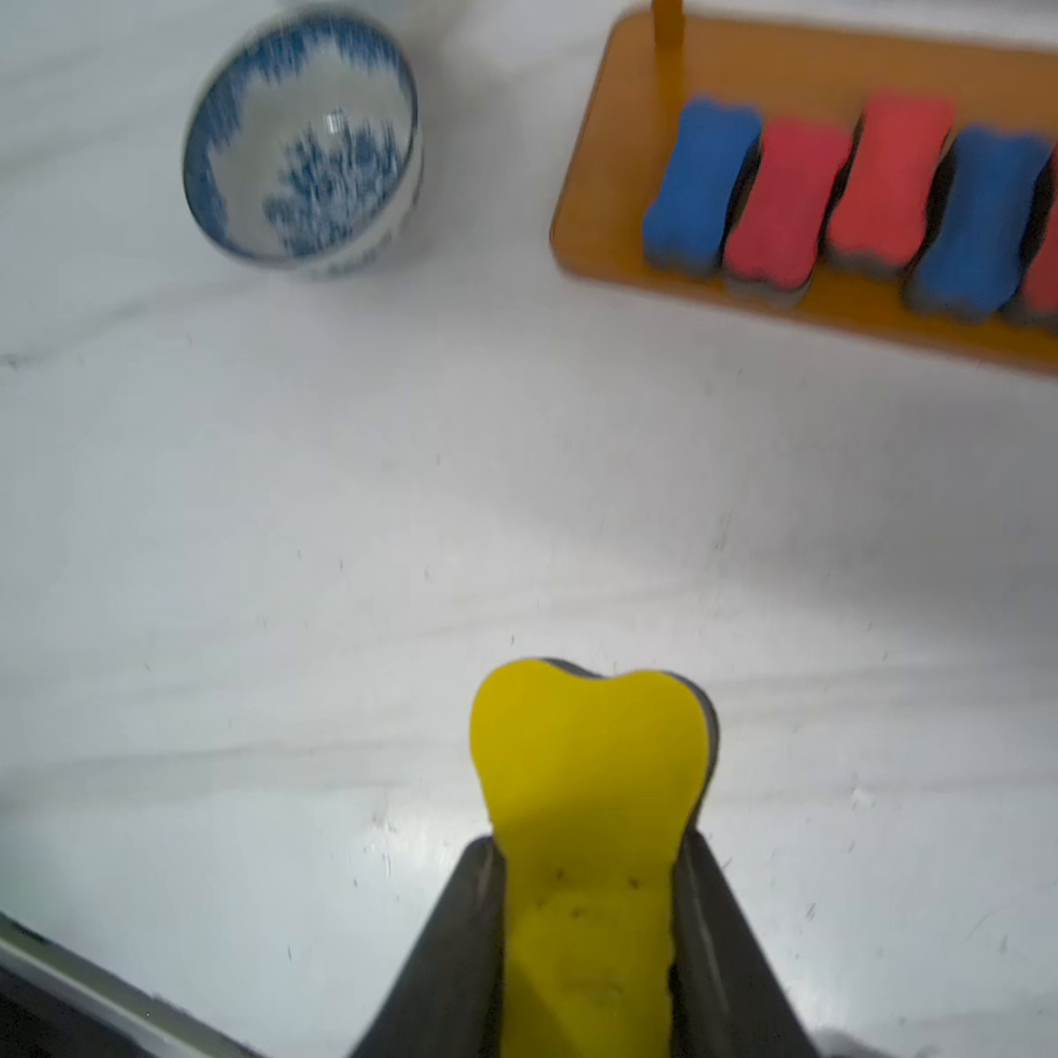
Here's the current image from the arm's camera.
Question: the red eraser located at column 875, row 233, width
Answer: 34 mm.

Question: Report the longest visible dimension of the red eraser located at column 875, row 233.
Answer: 78 mm.

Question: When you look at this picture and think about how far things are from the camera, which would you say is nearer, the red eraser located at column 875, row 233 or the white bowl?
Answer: The red eraser.

